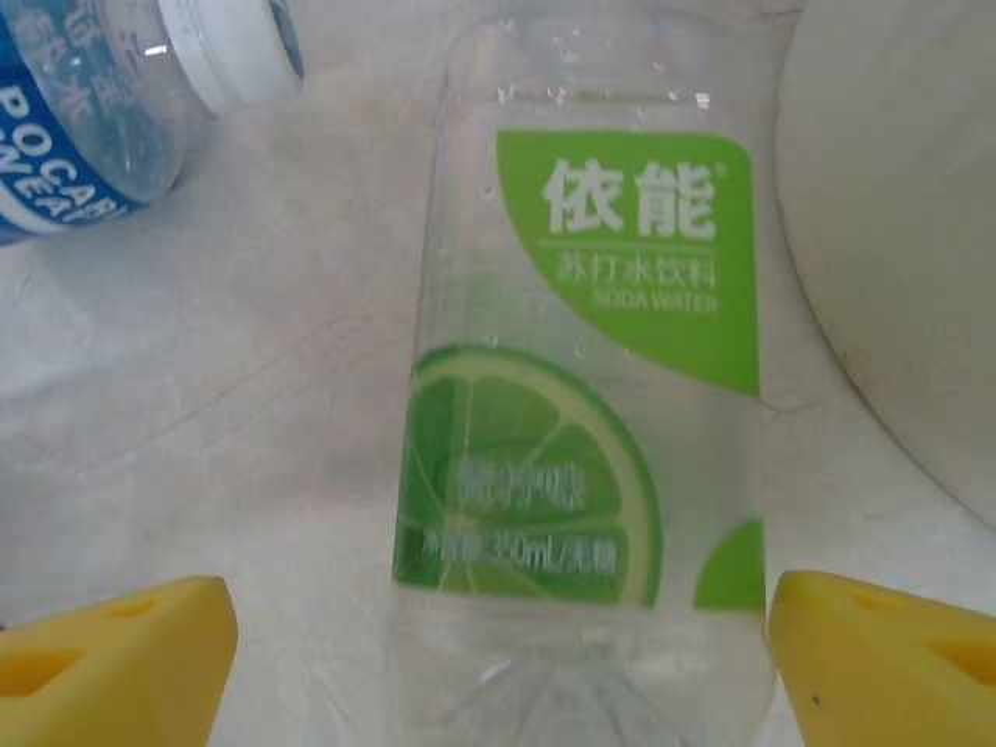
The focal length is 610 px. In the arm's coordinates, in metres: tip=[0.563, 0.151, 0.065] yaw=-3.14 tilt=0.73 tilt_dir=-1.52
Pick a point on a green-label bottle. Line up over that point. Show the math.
Green-label bottle: at (584, 467)
Where the gripper would land: (500, 606)
Gap right in the image ≈ 0.012 m
Gap up in the image ≈ 0.019 m
Image right, in the arm's axes = (cos(yaw), sin(yaw)) = (cos(-3.14), sin(-3.14)) = (-1.000, -0.002)
Image up, in the arm's axes = (-sin(yaw), cos(yaw)) = (0.002, -1.000)
Move = gap right · image right + gap up · image up = 0.012 · (-1.000, -0.002) + 0.019 · (0.002, -1.000) = (-0.012, -0.019) m
New position = tip + move = (0.563, 0.151) + (-0.012, -0.019) = (0.551, 0.132) m
Distance to move = √((-0.012)² + (-0.019)²) = 0.022 m
Lined up already (within 0.02 m)? 0.022 ≥ 0.02, so no
